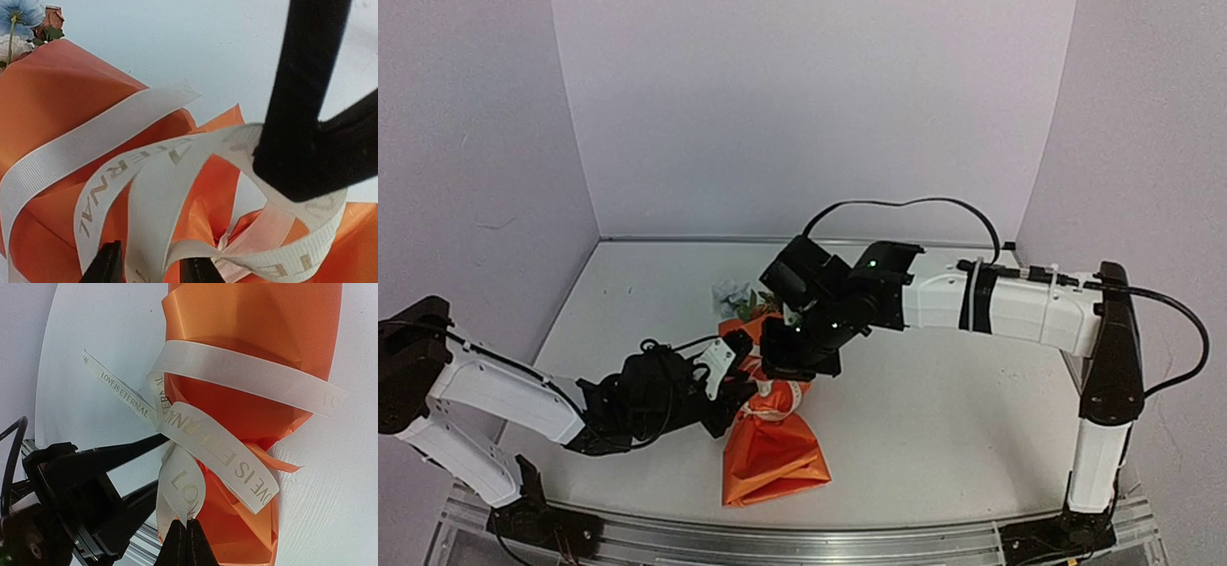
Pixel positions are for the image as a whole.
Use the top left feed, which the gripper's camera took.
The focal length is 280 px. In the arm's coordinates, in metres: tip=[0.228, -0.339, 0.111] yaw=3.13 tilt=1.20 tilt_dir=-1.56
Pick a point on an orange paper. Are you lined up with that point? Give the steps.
Orange paper: at (38, 105)
Spot straight below the gripper: (156, 251)
Offset right in the picture ≈ -0.067 m
Offset up in the picture ≈ 0.077 m
Picture right, in the arm's axes = (cos(yaw), sin(yaw)) = (cos(3.13), sin(3.13)) = (-1.000, 0.012)
Picture up, in the arm's axes = (-sin(yaw), cos(yaw)) = (-0.012, -1.000)
Move = offset right × picture right + offset up × picture up = -0.067 × (-1.000, 0.012) + 0.077 × (-0.012, -1.000) = (0.066, -0.078) m
New position = tip + move = (0.228, -0.339) + (0.066, -0.078) = (0.294, -0.417) m
Distance to move = √(0.066² + (-0.078)²) = 0.102 m
Lined up (within 0.02 m)? 0.102 ≥ 0.02, so no
